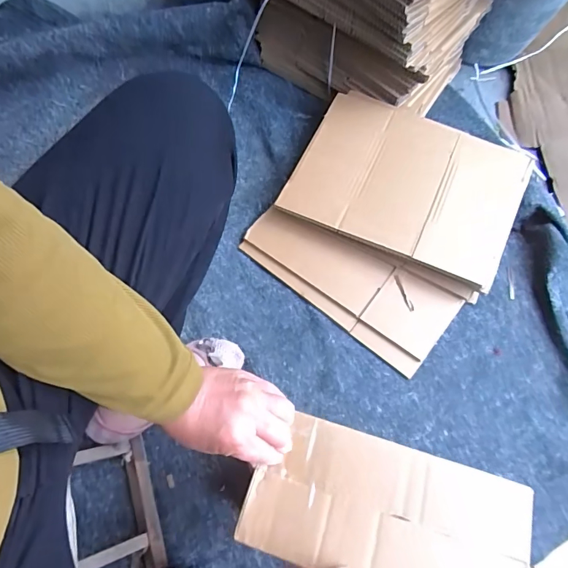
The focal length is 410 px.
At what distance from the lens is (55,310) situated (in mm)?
272

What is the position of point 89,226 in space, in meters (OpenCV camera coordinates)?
(-0.169, -0.050, 0.356)

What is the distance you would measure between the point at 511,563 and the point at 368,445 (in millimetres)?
157

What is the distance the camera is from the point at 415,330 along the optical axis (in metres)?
0.700

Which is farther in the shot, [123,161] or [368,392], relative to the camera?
[368,392]

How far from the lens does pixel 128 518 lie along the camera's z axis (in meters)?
0.599

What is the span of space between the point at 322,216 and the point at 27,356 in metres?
0.535

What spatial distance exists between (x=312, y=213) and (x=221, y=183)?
339 mm

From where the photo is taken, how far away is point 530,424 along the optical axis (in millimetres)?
653

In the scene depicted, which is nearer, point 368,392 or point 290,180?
point 368,392

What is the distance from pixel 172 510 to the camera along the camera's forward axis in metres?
0.597

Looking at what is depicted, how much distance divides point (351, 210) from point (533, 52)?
0.728 m

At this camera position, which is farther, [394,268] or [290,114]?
[290,114]

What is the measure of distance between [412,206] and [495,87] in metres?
0.540

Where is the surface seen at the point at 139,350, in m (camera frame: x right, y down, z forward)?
(-0.115, 0.053, 0.327)

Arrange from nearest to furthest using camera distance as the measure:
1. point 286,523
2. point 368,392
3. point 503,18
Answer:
point 286,523
point 368,392
point 503,18

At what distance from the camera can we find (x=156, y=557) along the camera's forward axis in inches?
22.06

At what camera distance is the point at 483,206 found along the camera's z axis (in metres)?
0.744

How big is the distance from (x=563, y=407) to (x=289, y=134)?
71.4 cm

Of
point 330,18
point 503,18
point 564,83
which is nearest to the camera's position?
point 330,18

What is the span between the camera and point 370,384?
67.3cm

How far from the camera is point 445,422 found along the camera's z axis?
25.80 inches

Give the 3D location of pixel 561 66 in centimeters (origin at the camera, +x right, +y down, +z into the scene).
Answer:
(68.5, -53.7, 101.5)
